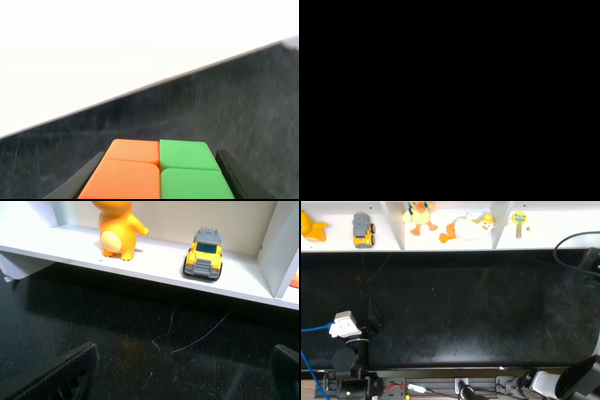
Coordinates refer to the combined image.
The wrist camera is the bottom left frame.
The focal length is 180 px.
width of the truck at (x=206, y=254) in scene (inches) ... 2
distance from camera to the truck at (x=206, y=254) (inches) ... 11
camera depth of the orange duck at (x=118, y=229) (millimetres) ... 304
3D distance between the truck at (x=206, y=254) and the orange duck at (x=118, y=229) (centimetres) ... 16
